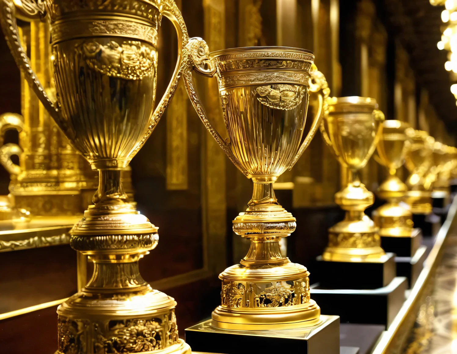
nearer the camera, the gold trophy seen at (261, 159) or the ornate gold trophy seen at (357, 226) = gold trophy
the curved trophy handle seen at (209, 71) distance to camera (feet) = 5.1
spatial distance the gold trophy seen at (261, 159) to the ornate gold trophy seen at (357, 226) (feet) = 3.0
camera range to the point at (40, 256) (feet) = 5.1
